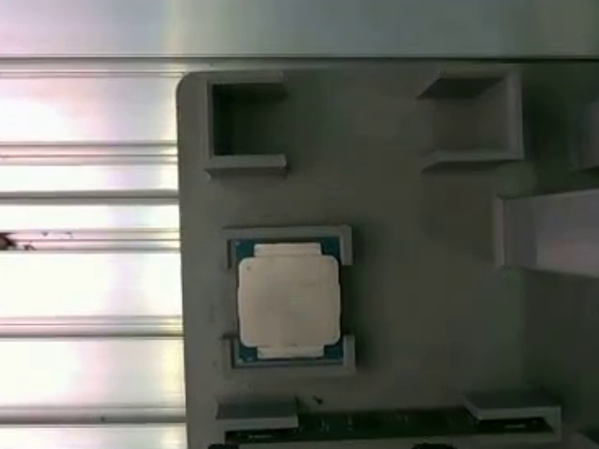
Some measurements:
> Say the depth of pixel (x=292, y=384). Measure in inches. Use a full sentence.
Seen from the camera, pixel (x=292, y=384) lies at a depth of 11.3 inches.
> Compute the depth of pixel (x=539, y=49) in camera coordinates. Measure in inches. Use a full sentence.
Measured from the camera, pixel (x=539, y=49) is 11.7 inches away.
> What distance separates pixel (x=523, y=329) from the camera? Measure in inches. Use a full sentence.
Along the camera's viewing axis, pixel (x=523, y=329) is 11.6 inches out.
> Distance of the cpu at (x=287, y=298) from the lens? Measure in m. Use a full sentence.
Seen from the camera, the cpu at (x=287, y=298) lies at a depth of 0.274 metres.
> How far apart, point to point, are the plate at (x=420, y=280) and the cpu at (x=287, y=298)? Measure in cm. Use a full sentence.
Taking depth into account, the plate at (x=420, y=280) and the cpu at (x=287, y=298) are 6.2 centimetres apart.
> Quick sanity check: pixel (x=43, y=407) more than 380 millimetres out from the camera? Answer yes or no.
No.
